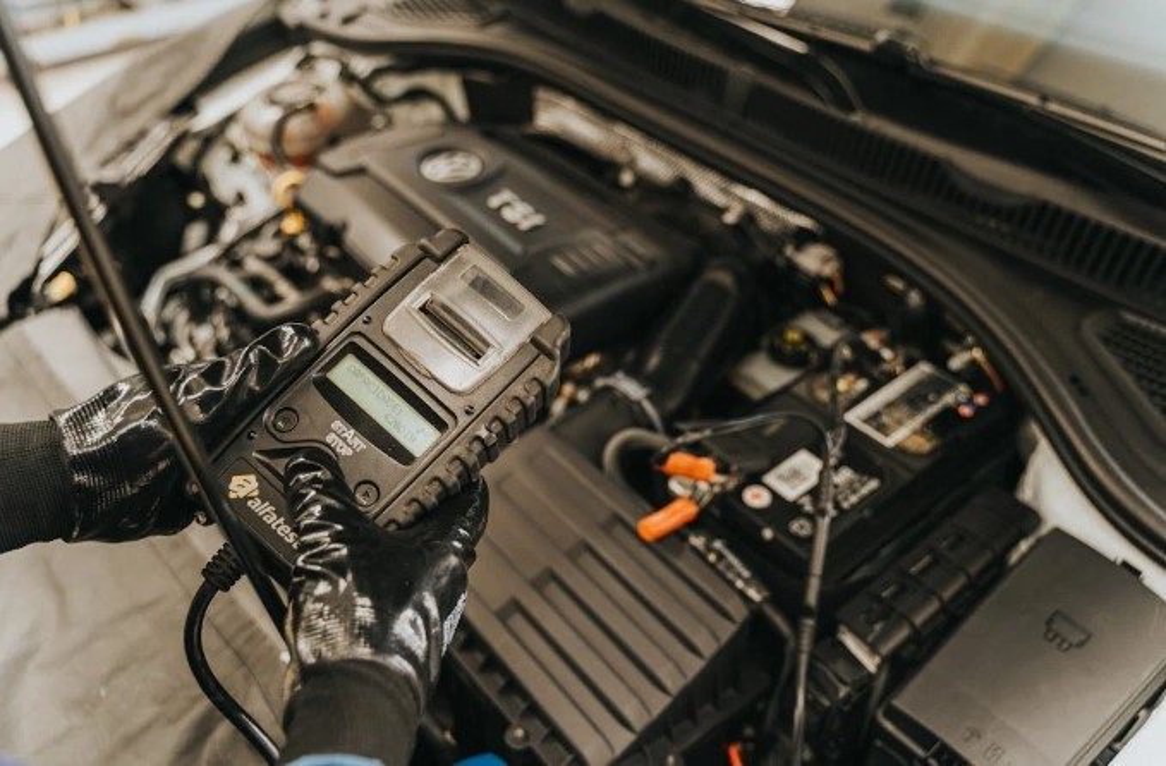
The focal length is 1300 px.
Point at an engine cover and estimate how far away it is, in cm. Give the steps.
Location: (502, 218)
Edges: (320, 160), (677, 280)
Span in pixels = sqrt((677 - 320)^2 + (280 - 160)^2) = 377 px
Physical span ≈ 43.0 cm
Depth = focal length * physical span / span in pixels = 1300 * 43.0 / 377 = 148.3 cm
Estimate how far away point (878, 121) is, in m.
1.36
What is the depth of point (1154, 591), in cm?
112.3
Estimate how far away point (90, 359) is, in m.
1.40
